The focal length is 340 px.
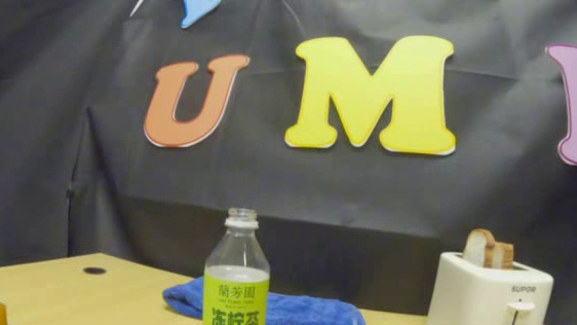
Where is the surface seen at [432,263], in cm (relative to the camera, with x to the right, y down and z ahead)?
(27.2, 20.8, 54.5)

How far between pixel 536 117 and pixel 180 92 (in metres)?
0.905

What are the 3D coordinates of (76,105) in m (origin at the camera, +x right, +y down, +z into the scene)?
(-0.807, -0.289, 1.057)

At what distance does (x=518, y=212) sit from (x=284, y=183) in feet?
1.563

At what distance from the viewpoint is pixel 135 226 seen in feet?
2.811

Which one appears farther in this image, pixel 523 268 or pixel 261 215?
pixel 261 215

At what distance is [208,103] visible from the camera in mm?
863

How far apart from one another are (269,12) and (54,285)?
97.3 cm

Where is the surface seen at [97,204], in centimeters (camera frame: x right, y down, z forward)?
(-66.0, 12.9, 98.5)

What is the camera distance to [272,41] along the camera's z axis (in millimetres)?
855

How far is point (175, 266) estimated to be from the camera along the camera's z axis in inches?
30.76

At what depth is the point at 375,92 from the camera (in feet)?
2.226

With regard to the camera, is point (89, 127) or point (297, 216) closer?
point (297, 216)

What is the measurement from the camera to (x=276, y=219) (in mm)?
677

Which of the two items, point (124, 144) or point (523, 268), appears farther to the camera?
point (124, 144)

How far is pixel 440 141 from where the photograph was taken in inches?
23.19

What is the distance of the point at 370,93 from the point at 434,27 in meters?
0.267

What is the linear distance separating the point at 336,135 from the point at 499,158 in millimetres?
335

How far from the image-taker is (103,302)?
1.549ft

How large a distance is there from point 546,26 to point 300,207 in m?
0.783

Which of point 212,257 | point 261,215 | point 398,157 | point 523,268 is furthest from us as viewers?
point 261,215

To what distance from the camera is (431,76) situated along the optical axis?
63.6cm

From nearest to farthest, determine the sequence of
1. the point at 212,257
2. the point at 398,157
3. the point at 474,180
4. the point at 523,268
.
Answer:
the point at 212,257 → the point at 523,268 → the point at 474,180 → the point at 398,157
